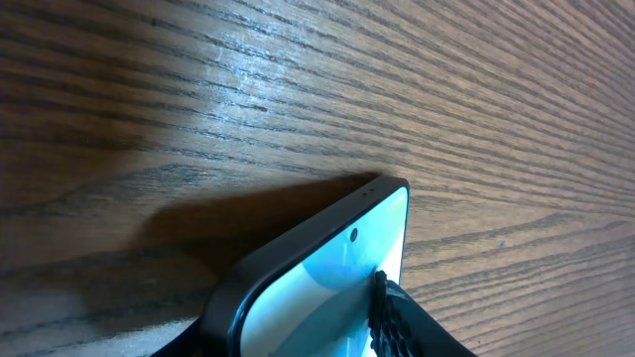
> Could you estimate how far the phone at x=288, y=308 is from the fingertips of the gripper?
The straight-line distance between the gripper tips and the phone at x=288, y=308 is 29 mm.
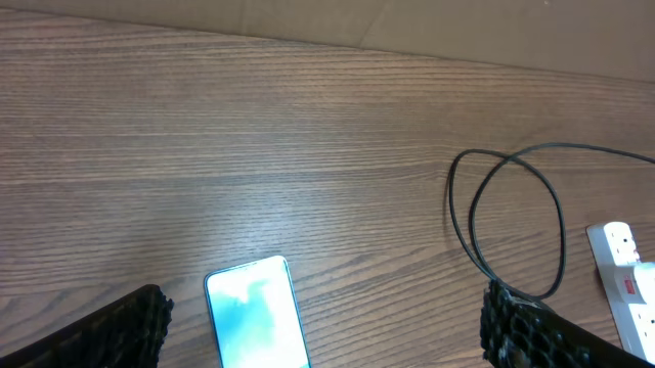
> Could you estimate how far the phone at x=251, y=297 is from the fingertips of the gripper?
The straight-line distance between the gripper tips and the phone at x=251, y=297 is 227 mm.
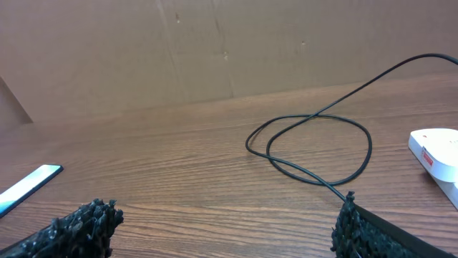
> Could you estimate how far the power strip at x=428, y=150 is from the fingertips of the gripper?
The straight-line distance between the gripper tips and the power strip at x=428, y=150 is 303 mm.
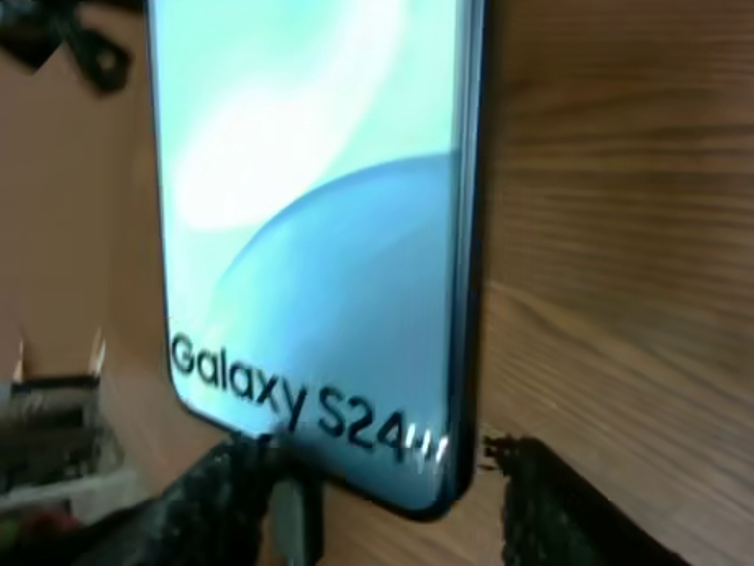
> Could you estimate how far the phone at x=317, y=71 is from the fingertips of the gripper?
The straight-line distance between the gripper tips and the phone at x=317, y=71 is 67 mm.
